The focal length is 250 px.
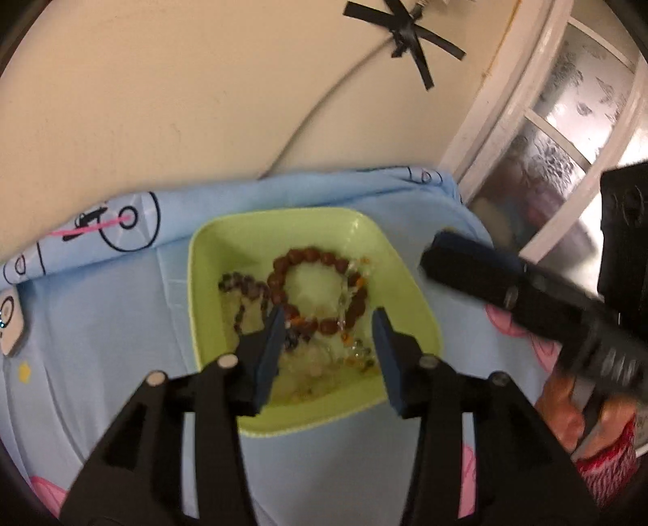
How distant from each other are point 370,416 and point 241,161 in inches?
10.98

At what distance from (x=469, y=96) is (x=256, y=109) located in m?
0.388

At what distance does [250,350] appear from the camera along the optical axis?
8.5 centimetres

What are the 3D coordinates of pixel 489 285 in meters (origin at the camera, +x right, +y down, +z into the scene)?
(0.069, 0.012, 0.089)

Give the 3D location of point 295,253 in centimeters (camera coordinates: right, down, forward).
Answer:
(-2.9, -0.4, 24.1)

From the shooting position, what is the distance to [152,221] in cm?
19.8

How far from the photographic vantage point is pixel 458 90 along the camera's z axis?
1.026 ft

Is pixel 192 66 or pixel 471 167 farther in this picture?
pixel 471 167

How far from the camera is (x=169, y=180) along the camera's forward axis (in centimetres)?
21.4

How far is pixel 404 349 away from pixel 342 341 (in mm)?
127

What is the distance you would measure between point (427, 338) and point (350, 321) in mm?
69

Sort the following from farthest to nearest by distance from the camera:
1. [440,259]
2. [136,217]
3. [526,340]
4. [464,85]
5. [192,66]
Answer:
[464,85] → [526,340] → [136,217] → [192,66] → [440,259]

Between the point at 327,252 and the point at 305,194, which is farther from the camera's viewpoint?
the point at 305,194

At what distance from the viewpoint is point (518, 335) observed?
0.858 ft

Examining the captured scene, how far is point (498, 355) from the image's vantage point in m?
0.236

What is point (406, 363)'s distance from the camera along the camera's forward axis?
3.05 inches

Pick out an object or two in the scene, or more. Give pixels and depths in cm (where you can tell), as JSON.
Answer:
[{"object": "lime green tray", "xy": [211, 259], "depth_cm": 19.8}, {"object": "blue cartoon blanket", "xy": [101, 308]}, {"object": "dark bead string", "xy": [243, 285]}, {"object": "brown bead bracelet", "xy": [308, 257]}]

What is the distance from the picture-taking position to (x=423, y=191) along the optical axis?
0.380 meters
